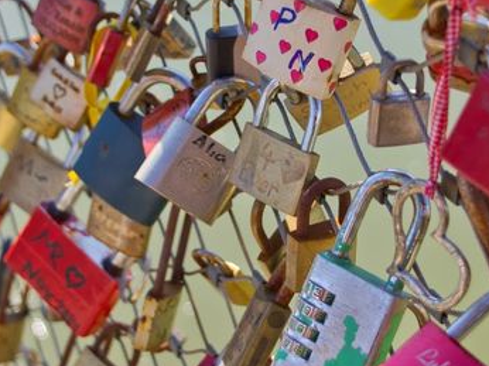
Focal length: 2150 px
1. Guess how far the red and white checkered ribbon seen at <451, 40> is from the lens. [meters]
About 0.672 meters from the camera.
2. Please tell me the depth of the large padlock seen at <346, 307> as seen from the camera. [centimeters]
The depth is 76.2 centimeters.
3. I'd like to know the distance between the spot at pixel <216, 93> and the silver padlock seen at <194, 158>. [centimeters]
Looks like 2.8 centimeters.
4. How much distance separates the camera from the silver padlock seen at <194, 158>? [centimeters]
It's 87.0 centimeters away.
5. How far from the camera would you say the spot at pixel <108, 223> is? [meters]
Close to 0.974 meters.
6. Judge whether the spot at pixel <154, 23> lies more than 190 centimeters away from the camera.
No
